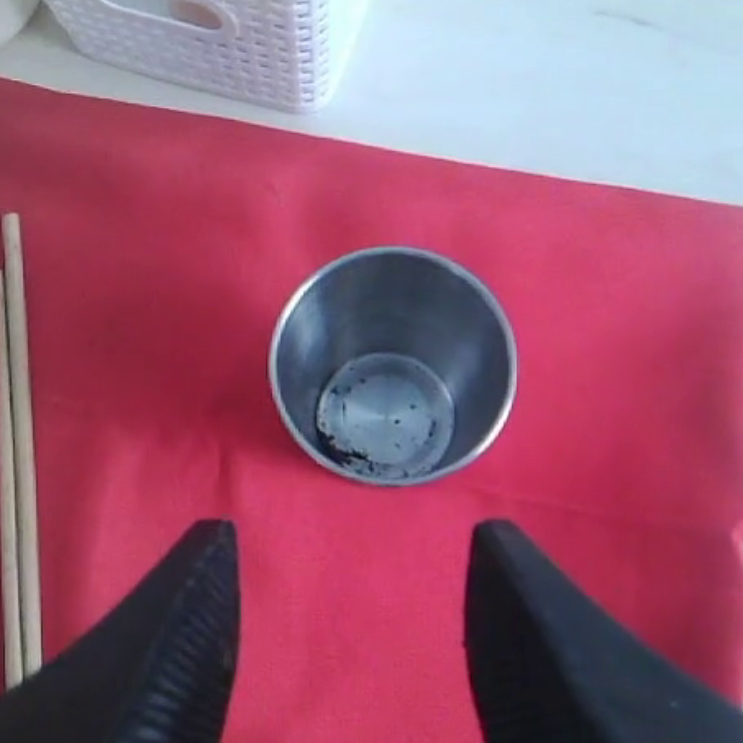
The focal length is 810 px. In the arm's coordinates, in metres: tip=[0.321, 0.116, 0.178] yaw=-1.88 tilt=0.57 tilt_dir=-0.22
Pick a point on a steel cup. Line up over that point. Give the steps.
Steel cup: pixel (392, 368)
Going straight down, the gripper lands at: (370, 546)
Offset right in the picture: about 0.008 m
Offset up in the picture: about 0.070 m
Picture right, in the arm's axes = (cos(yaw), sin(yaw)) = (cos(-1.88), sin(-1.88)) = (-0.304, -0.953)
Picture up, in the arm's axes = (-sin(yaw), cos(yaw)) = (0.953, -0.304)
Move = offset right * picture right + offset up * picture up = 0.008 * (-0.304, -0.953) + 0.070 * (0.953, -0.304) = (0.064, -0.029) m
New position = tip + move = (0.321, 0.116) + (0.064, -0.029) = (0.385, 0.087) m
Distance to move = sqrt(0.064^2 + (-0.029)^2) = 0.070 m
Lined up before moving (within 0.02 m)? 0.070 >= 0.02, so no
